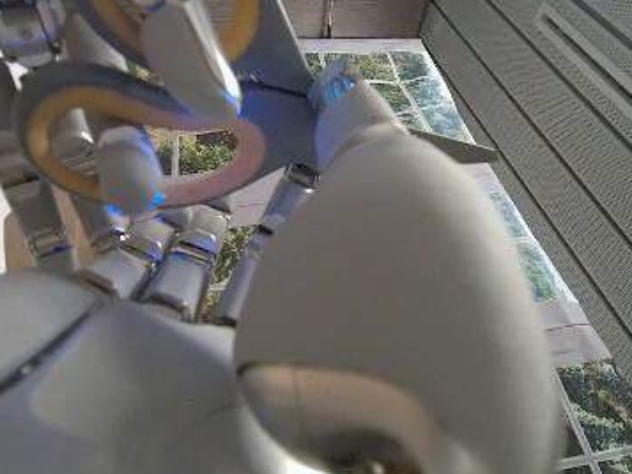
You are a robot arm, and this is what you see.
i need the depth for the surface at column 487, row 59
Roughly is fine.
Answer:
1.9 m
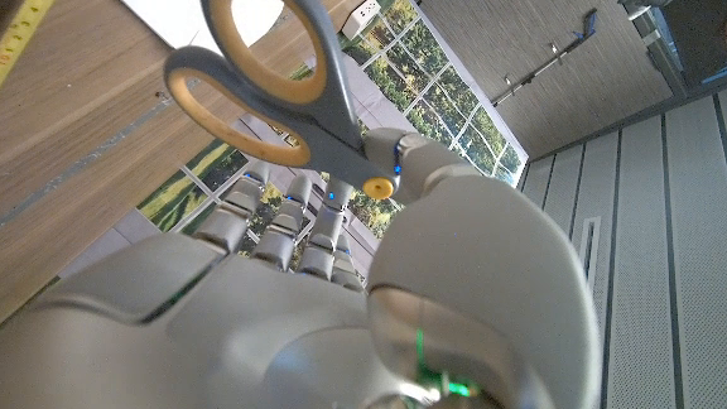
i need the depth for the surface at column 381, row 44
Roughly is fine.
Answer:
1.0 m
